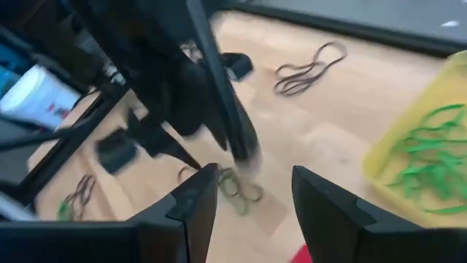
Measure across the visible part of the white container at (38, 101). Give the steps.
True size ≈ 42.4 cm
Opposite edges: (24, 120), (56, 77)
Size in the image = √((56 − 24)² + (120 − 77)²) = 54 px
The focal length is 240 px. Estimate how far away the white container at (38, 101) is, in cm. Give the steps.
Distance from the camera = focal length × true size / size in the image = 240 × 42.4 / 54 = 188.4 cm
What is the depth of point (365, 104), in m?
0.35
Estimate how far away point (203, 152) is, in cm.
44.8
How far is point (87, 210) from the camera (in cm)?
52.2
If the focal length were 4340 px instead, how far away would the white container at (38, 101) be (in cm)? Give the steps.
Distance from the camera = focal length × true size / size in the image = 4340 × 42.4 / 54 = 3407.7 cm
